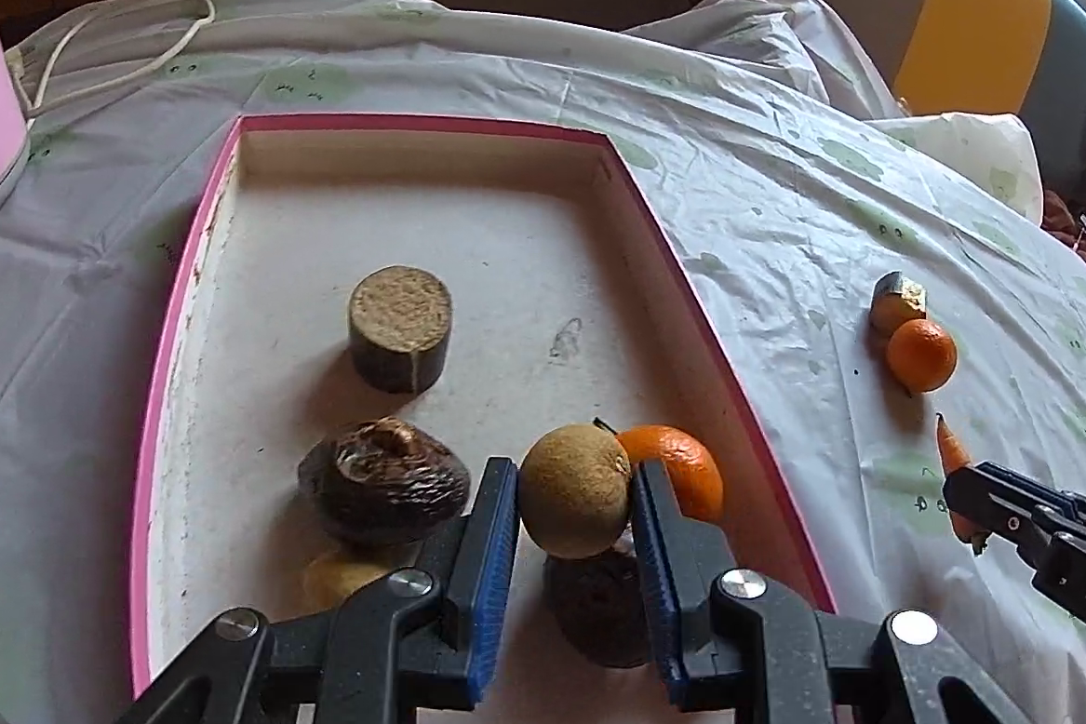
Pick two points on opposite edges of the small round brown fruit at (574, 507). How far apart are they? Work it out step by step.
Real span ≈ 2.9 cm
Endpoints: (574, 424), (574, 558)
Span in pixels = 558 − 424 = 134 px
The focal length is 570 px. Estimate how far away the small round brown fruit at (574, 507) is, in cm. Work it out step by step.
Distance from the camera = focal length × real span ÷ span in pixels = 570 × 2.9 ÷ 134 = 12.3 cm
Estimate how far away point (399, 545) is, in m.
0.14
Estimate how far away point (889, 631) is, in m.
0.06
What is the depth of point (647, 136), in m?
0.36
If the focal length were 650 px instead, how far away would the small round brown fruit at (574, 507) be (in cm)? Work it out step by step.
Distance from the camera = focal length × real span ÷ span in pixels = 650 × 2.9 ÷ 134 = 14.1 cm
